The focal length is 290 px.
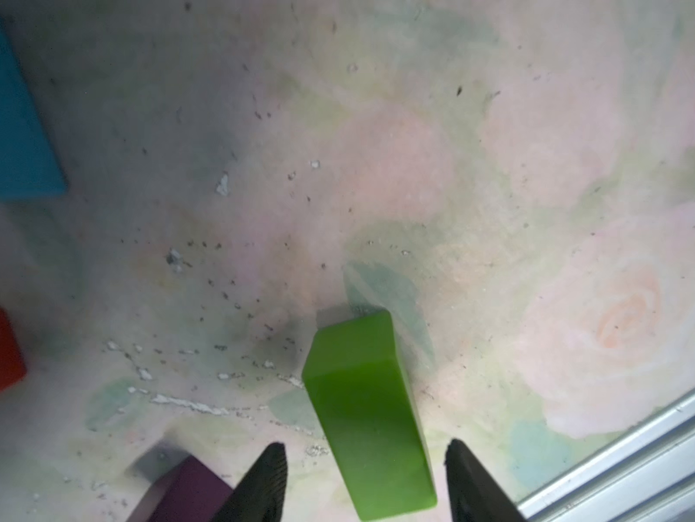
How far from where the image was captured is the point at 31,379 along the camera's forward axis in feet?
0.41

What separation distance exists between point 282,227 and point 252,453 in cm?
9.7

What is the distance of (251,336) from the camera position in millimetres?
113

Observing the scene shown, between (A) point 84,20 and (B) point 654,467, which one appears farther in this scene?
(B) point 654,467

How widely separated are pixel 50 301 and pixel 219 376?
0.07 metres

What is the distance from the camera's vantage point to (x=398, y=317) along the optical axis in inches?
4.20

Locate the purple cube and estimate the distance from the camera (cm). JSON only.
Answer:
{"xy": [183, 490], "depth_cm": 12.2}

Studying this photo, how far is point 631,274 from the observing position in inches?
3.80

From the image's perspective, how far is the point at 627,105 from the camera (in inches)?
3.28

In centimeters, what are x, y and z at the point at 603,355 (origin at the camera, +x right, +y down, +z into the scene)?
(10.0, 3.4, 10.6)

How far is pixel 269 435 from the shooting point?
0.13m

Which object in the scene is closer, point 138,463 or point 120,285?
point 120,285

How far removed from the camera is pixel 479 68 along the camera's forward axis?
8.4 cm

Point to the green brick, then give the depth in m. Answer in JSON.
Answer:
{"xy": [363, 406], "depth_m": 0.083}

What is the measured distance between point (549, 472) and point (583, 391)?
4.3cm

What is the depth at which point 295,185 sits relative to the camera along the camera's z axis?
0.10 metres

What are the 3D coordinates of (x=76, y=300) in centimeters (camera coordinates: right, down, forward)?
(-9.9, 1.4, 11.3)

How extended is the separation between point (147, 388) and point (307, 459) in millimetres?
73

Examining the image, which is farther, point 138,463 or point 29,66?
point 138,463
